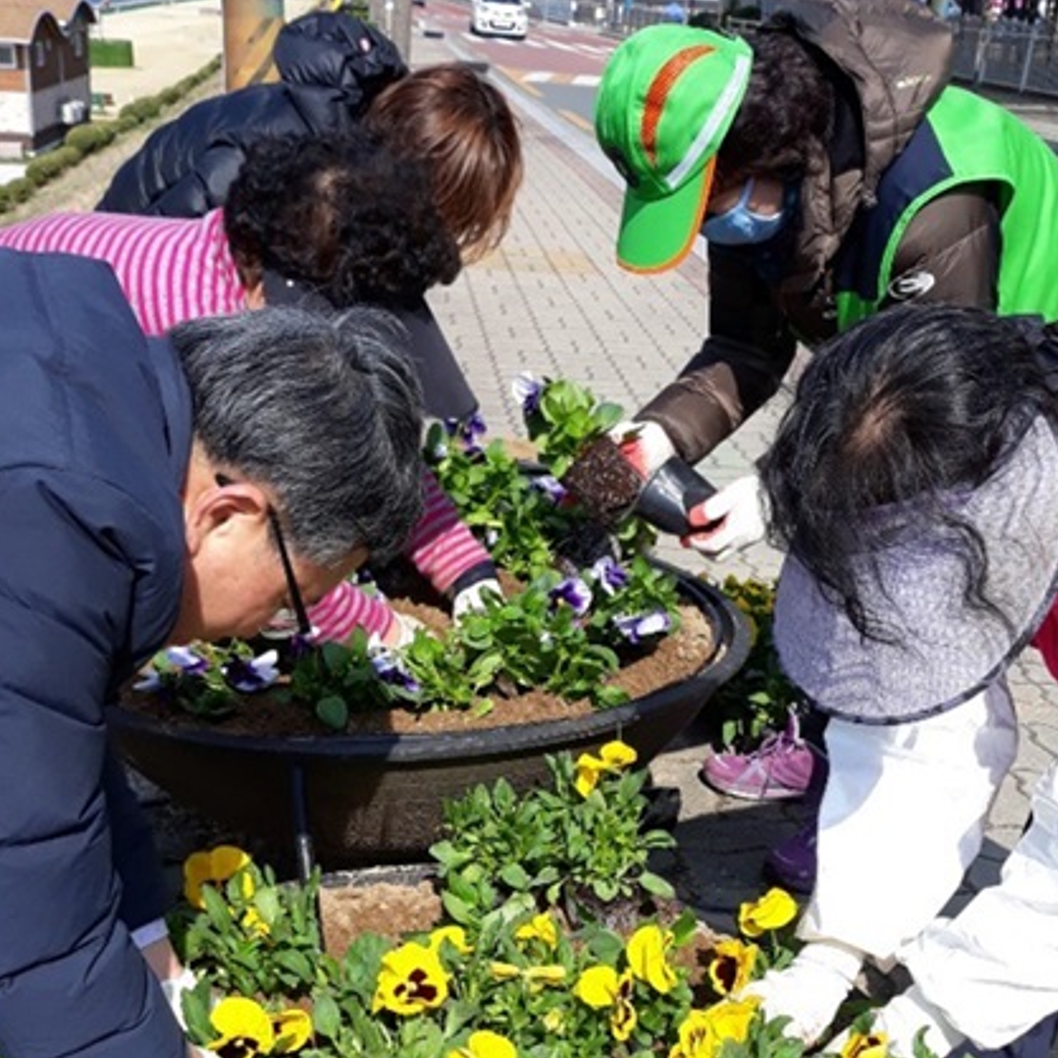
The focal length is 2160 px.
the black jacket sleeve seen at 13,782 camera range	164.6 cm
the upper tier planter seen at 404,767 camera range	273.6 cm
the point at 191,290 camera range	275.3 cm
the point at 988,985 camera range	204.2 cm
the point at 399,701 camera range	290.2 cm
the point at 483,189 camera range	295.7 cm
